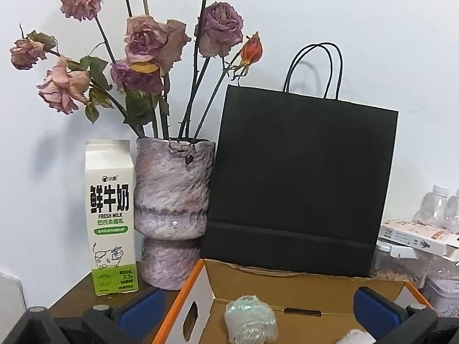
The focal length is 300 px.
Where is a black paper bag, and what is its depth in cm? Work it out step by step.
Position in the image: (301, 171)
Edges: (286, 270), (312, 97)
Apparent size = √((312 − 286)² + (270 − 97)²) = 175 px
True size ≈ 25.5 cm
Distance = focal length × true size / apparent size = 300 × 25.5 / 175 = 43.7 cm
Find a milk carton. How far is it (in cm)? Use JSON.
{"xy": [107, 159], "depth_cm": 37.4}
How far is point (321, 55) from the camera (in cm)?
46.5
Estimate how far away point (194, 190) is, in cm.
42.2
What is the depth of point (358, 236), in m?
0.42
